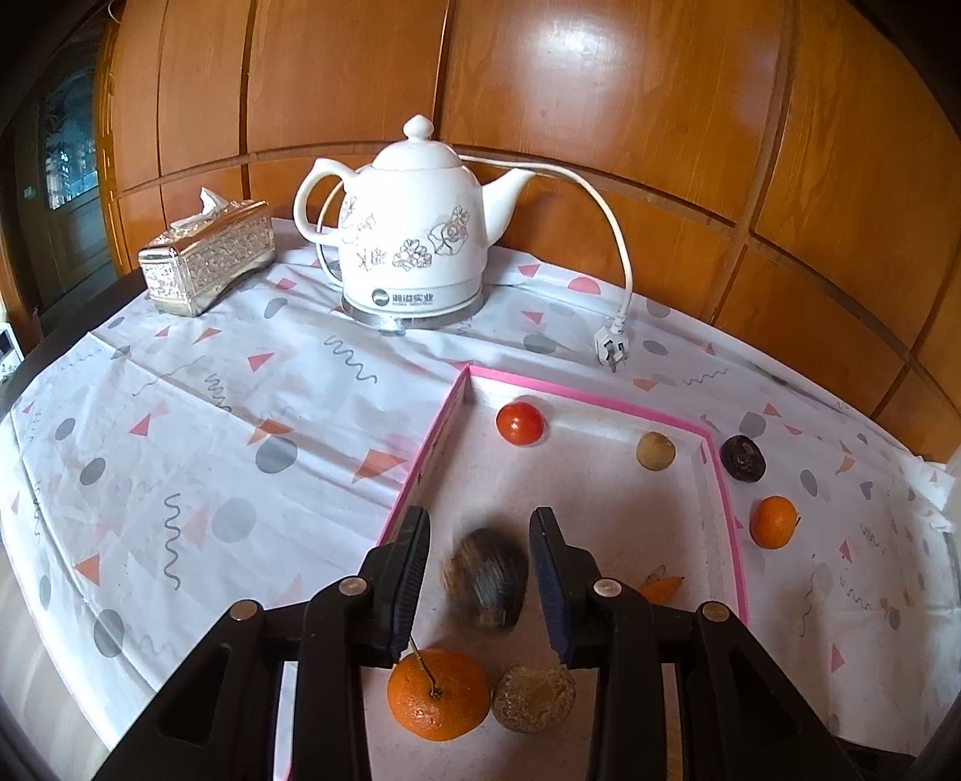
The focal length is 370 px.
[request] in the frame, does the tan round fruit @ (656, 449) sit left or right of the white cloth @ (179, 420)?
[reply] Right
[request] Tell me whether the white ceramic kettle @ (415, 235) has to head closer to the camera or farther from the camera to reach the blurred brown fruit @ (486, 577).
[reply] Closer
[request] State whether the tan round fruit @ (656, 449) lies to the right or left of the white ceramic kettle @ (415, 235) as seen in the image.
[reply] Right
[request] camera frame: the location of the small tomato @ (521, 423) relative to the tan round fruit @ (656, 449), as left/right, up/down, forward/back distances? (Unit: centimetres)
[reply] Left by 9.2cm, up by 1.7cm, forward by 0.4cm
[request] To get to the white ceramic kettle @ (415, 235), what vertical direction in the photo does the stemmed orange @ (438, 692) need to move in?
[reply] Up
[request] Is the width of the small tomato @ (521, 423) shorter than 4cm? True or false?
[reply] True
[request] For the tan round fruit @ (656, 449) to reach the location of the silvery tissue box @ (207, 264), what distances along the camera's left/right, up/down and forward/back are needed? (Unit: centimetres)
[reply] Left by 43.8cm, up by 20.3cm, forward by 9.8cm
